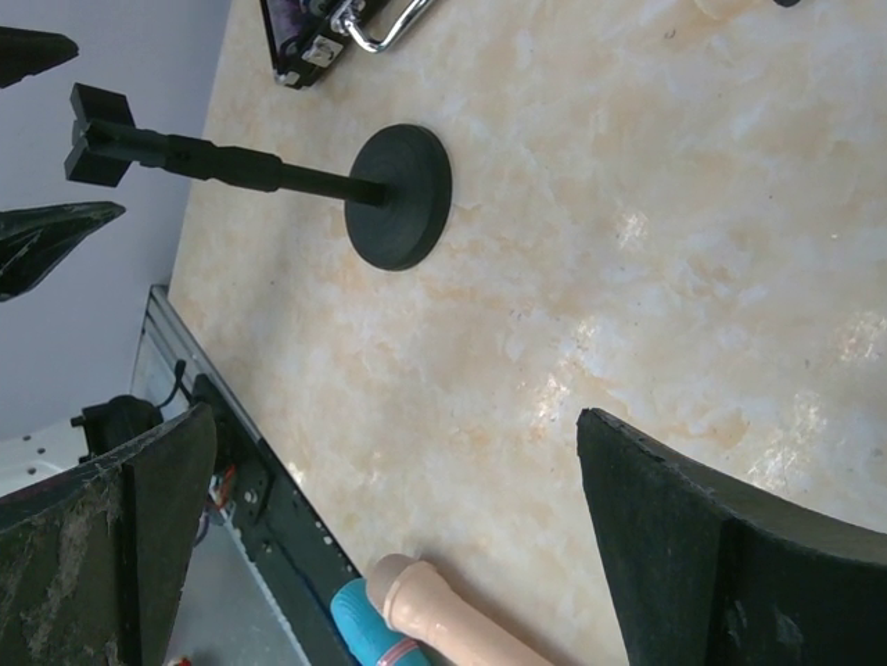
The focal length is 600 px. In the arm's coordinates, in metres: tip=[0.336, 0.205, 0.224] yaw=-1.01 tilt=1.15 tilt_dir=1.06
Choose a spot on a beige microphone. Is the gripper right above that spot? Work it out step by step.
Beige microphone: at (422, 609)
Where the gripper would land: (714, 399)
Error right in the picture ≈ -0.175 m
Error up in the picture ≈ -0.144 m
Picture right, in the arm's axes = (cos(yaw), sin(yaw)) = (cos(-1.01), sin(-1.01)) = (0.532, -0.847)
Picture up, in the arm's axes = (-sin(yaw), cos(yaw)) = (0.847, 0.532)
Move = error right · picture right + error up · picture up = -0.175 · (0.532, -0.847) + (-0.144) · (0.847, 0.532) = (-0.215, 0.072) m
New position = tip + move = (0.336, 0.205) + (-0.215, 0.072) = (0.121, 0.277) m
Length of the move = √((-0.215)² + 0.072²) = 0.227 m
Lined up (within 0.02 m)? 0.227 ≥ 0.02, so no
